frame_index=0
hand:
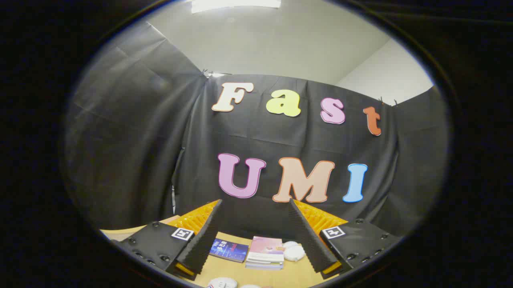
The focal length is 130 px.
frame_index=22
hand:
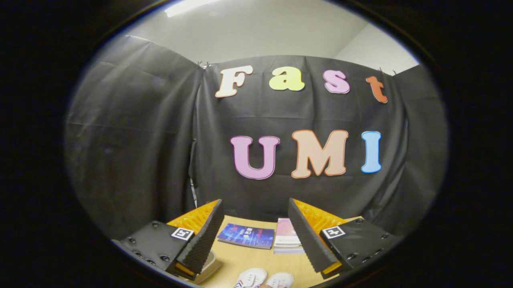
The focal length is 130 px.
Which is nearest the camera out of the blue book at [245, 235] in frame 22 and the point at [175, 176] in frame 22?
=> The blue book at [245, 235] in frame 22
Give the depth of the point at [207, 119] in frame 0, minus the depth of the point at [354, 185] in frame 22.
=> 278 mm
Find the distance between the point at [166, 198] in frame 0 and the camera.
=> Around 763 mm
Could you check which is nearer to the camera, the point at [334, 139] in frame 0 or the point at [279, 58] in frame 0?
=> The point at [334, 139] in frame 0
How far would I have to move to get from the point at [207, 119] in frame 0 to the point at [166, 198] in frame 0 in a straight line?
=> Around 798 mm
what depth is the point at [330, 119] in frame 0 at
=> Around 820 mm
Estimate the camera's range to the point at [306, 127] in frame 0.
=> Around 832 mm
